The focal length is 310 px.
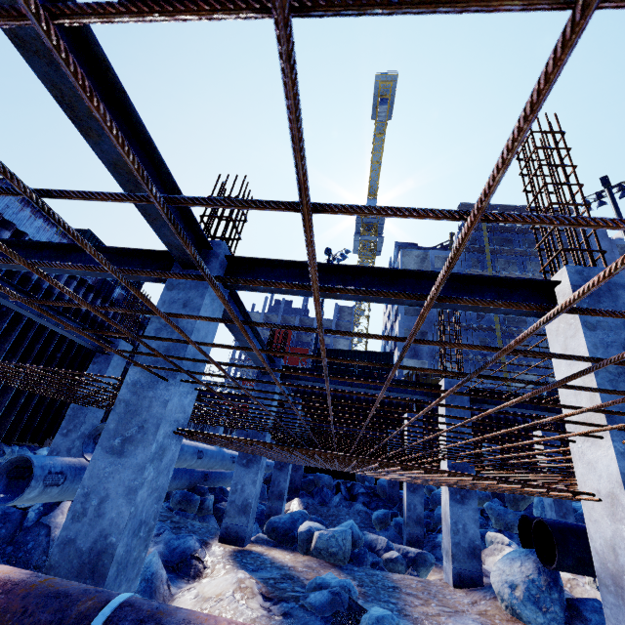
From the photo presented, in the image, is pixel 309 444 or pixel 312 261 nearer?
pixel 312 261

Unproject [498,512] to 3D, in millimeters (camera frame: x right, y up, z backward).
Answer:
(7479, -8028, -12562)

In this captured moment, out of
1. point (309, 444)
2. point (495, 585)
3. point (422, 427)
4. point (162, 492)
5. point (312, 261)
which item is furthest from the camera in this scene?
point (309, 444)

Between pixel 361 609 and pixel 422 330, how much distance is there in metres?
37.4

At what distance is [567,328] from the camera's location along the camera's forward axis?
12.1 feet

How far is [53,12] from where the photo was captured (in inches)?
23.2

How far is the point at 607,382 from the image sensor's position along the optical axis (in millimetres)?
3168

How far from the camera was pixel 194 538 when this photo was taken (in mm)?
6445

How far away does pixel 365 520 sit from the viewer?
13445mm

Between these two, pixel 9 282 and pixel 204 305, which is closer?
pixel 204 305

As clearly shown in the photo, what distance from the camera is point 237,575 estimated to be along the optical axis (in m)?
4.84

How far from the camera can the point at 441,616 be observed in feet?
15.5

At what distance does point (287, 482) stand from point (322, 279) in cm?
1046

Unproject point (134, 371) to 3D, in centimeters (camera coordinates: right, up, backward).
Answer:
(-206, -68, -360)

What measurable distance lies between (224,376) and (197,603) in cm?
390

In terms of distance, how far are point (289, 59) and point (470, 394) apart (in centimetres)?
249

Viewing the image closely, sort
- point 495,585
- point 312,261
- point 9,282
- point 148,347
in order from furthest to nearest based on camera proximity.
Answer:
point 9,282
point 495,585
point 148,347
point 312,261

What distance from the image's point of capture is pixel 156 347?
147 inches

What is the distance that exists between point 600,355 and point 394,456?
6.56 metres

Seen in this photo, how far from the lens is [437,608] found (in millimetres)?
5047

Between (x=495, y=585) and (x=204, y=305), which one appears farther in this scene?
(x=495, y=585)

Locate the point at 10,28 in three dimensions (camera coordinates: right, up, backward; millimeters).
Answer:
(-1890, 1774, -1954)

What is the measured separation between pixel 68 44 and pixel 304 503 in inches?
653
